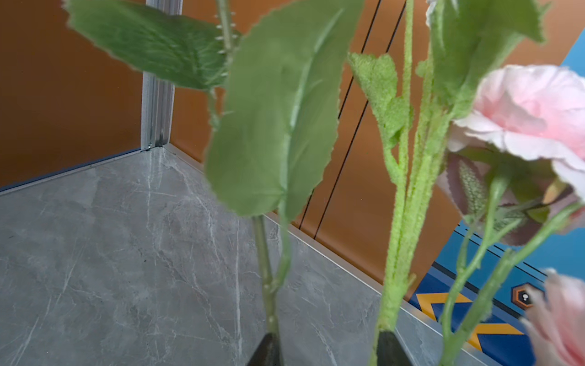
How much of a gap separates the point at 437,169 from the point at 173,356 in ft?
1.181

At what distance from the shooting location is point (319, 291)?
0.486 m

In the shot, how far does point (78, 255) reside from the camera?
0.438 meters

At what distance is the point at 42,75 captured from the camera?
0.509 metres

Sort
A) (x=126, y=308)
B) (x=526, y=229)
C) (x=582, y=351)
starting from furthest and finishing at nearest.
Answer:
(x=126, y=308)
(x=526, y=229)
(x=582, y=351)

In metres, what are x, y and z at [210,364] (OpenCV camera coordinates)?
(-0.090, 0.191, 0.370)

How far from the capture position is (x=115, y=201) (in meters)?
0.525

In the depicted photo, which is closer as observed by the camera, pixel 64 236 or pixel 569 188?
pixel 569 188

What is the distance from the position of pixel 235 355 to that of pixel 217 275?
0.374 ft

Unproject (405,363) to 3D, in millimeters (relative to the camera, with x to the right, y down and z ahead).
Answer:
(29, 43, 77)

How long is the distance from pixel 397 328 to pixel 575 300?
444 millimetres

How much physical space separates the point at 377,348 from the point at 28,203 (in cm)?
55.2

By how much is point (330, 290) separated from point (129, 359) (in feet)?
0.884

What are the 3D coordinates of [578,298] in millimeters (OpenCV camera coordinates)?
(73, 27, 71)

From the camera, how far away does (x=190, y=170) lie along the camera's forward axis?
2.094 feet

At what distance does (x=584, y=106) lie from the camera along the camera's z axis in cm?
9.7

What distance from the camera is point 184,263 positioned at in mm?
467

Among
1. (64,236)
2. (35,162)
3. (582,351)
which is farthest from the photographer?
(35,162)

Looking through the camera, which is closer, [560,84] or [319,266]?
[560,84]

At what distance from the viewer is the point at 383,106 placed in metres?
0.138

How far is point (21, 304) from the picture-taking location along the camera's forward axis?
376mm

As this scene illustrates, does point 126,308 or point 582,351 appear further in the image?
point 126,308

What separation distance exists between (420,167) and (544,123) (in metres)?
0.047
